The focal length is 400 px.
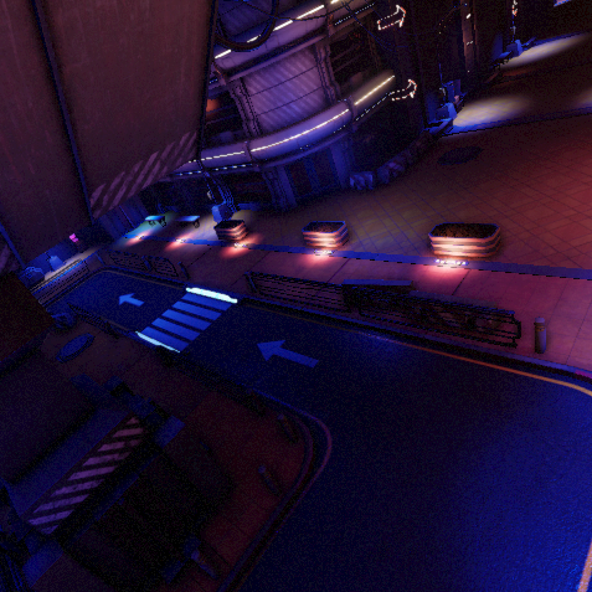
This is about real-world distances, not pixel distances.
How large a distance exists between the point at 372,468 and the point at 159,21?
32.5ft

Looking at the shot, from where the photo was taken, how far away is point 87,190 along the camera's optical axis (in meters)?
6.60

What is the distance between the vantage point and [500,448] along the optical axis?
30.6 feet

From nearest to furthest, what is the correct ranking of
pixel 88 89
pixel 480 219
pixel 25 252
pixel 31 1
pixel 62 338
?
pixel 31 1 → pixel 88 89 → pixel 25 252 → pixel 480 219 → pixel 62 338

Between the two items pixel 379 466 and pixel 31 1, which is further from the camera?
pixel 379 466

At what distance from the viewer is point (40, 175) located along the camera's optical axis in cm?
556

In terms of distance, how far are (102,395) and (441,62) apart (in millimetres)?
29932

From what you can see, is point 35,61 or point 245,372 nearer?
point 35,61

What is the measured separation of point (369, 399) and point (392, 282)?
426 centimetres

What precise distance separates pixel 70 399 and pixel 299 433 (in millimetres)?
6040

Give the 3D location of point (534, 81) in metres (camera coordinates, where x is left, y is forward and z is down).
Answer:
(-15.44, 27.95, -14.02)

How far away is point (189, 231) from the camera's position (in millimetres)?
28117

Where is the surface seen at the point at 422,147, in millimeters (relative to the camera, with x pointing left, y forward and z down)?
(-7330, 24429, -8741)

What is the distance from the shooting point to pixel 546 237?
1453 cm

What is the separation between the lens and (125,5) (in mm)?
4951

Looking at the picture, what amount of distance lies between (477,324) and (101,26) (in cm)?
1114

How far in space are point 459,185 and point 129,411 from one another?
17.8 metres

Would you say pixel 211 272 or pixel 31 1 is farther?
pixel 211 272

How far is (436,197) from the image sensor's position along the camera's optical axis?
19.5m

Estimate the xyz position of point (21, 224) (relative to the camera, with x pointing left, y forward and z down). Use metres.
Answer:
(4.30, 5.87, -1.12)

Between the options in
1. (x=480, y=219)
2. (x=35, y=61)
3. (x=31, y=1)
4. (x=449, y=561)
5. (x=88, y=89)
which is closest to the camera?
(x=31, y=1)

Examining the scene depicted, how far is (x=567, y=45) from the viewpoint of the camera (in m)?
31.8

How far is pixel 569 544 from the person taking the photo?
7586 millimetres
